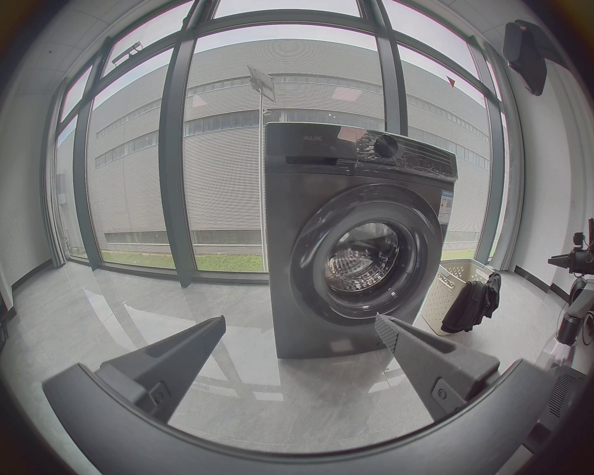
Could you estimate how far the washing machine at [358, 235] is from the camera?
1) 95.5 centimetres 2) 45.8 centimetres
2
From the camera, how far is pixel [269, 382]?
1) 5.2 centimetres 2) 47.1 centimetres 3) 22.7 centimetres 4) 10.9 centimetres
2
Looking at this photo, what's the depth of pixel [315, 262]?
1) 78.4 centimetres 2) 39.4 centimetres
2
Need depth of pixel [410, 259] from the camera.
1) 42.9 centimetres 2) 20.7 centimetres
1
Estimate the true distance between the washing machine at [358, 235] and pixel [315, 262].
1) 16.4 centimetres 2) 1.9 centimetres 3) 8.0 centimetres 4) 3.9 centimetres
1
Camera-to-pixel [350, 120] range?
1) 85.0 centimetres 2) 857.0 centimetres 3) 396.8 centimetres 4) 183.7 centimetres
1
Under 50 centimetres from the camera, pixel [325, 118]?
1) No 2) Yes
1
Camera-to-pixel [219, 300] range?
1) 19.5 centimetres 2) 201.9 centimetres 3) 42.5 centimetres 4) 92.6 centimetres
4
